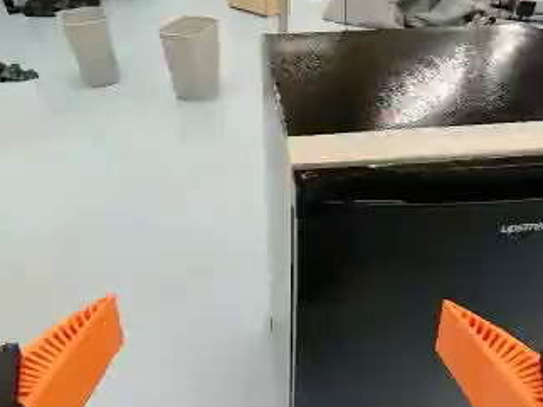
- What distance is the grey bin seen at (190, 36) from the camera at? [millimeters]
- 2021 mm
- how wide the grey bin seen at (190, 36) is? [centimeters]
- 27.6 cm
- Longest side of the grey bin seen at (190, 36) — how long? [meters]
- 0.426 m
